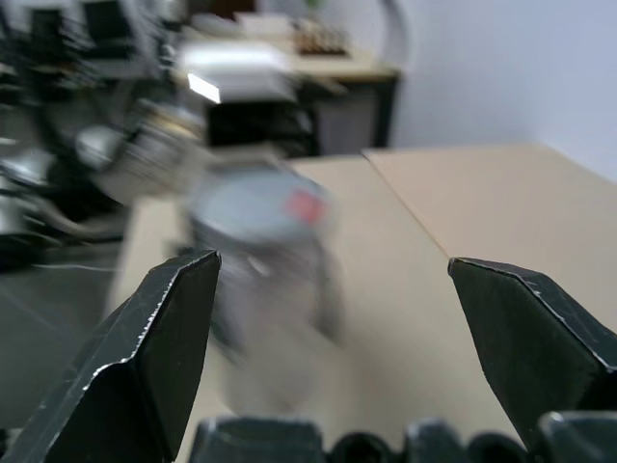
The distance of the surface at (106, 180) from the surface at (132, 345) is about 25.9 cm.
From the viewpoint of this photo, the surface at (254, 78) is 16.3 cm away.
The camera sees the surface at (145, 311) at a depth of 6.5 cm.
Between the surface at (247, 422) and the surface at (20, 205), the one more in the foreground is the surface at (247, 422).
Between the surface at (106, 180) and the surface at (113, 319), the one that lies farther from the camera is the surface at (106, 180).
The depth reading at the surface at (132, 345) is 5.8 cm.
